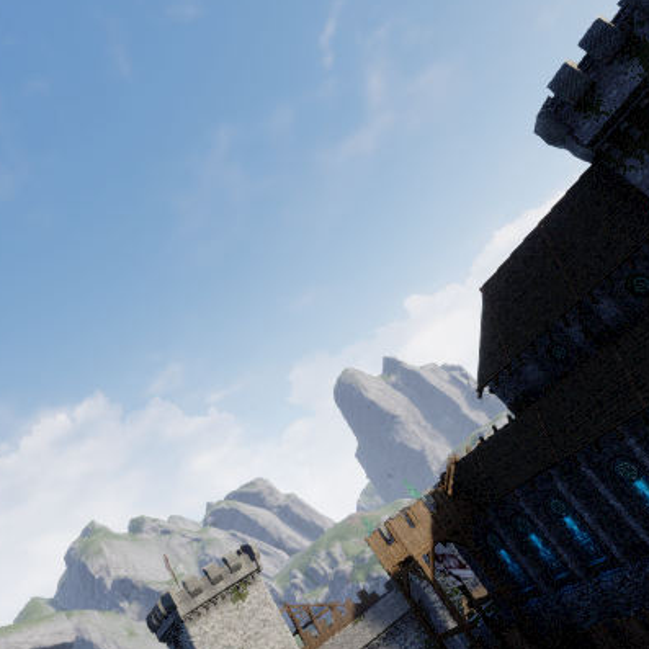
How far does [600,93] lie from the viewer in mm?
26486

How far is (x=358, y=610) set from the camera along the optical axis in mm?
62194

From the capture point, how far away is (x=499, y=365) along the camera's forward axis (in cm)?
3472

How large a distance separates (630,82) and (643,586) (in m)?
24.9

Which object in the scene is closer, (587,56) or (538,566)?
(587,56)

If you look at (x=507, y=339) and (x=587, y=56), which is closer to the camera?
(x=587, y=56)

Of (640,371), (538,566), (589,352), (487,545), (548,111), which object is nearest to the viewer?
(640,371)

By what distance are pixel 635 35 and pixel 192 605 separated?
2321 inches

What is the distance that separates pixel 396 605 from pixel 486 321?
42.3m

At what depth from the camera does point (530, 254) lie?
3420 centimetres

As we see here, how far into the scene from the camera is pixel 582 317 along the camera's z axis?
30463 millimetres

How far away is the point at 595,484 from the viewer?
94.0 ft

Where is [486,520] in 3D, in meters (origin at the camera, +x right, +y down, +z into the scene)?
(10.46, 12.87, 35.28)

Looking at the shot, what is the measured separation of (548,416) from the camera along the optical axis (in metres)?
31.1

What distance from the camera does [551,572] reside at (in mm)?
32635

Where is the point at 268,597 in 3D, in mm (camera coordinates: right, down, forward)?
(-6402, 30441, 58337)

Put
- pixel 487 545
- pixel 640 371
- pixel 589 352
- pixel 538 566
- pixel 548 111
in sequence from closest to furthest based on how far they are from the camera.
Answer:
1. pixel 640 371
2. pixel 548 111
3. pixel 589 352
4. pixel 538 566
5. pixel 487 545

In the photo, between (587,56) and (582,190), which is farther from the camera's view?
(582,190)

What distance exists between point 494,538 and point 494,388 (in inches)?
385

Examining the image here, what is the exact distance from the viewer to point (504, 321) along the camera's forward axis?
3522cm

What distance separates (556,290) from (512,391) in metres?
7.33

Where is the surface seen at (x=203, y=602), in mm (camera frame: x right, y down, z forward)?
(-12970, 29396, 54853)

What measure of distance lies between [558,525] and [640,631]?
22.9 ft
